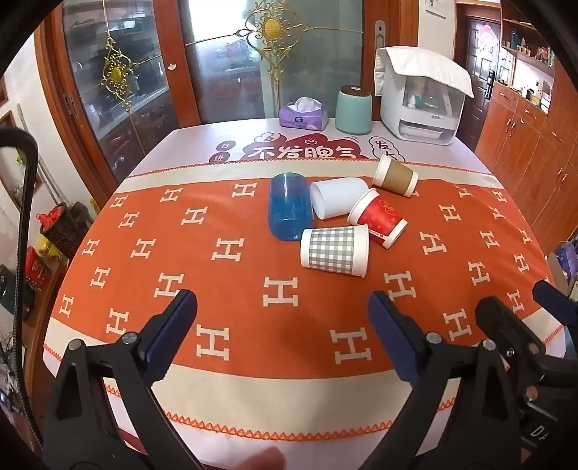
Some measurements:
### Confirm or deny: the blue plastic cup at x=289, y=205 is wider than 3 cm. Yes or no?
yes

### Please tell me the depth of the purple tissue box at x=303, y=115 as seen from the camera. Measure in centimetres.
It's about 61.4 cm away.

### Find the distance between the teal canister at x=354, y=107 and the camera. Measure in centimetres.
Somewhere near 55.2 cm.

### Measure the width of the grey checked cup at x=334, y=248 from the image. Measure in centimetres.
Close to 6.0 cm.

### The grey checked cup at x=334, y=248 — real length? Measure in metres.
It's 0.088 m long.

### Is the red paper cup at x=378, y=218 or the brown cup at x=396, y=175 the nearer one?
Should be the red paper cup.

